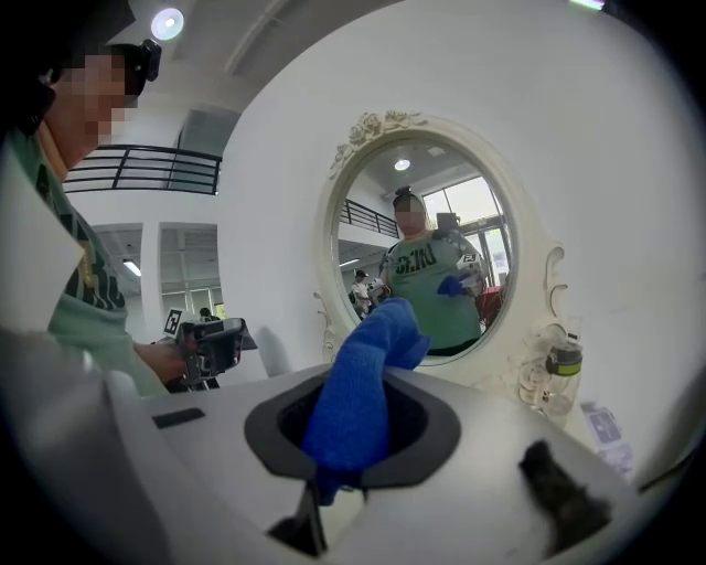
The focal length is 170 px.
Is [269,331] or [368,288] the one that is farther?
[269,331]

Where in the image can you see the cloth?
(359, 386)

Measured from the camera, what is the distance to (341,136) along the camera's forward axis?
454 mm

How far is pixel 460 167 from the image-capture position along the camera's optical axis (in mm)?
278

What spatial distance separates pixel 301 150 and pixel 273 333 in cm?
91.7

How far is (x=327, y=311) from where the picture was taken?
1.653ft

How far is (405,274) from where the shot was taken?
39.3 centimetres

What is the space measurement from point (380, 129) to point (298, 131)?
52.6cm

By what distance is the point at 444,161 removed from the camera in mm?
299

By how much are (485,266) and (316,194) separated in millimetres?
550

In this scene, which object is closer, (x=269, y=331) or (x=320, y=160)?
(x=320, y=160)

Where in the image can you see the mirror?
(425, 255)

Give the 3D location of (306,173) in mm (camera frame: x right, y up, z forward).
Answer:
(-189, 423, 570)

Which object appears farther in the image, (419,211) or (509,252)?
(419,211)

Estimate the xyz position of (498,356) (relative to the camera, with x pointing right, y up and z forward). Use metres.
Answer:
(0.265, -0.138, 0.239)

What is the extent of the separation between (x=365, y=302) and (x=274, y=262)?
1.774ft

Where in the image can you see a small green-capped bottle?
(563, 361)

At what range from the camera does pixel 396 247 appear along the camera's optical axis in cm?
40.6

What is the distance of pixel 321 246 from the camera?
19.35 inches

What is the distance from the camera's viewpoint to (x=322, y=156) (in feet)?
1.676
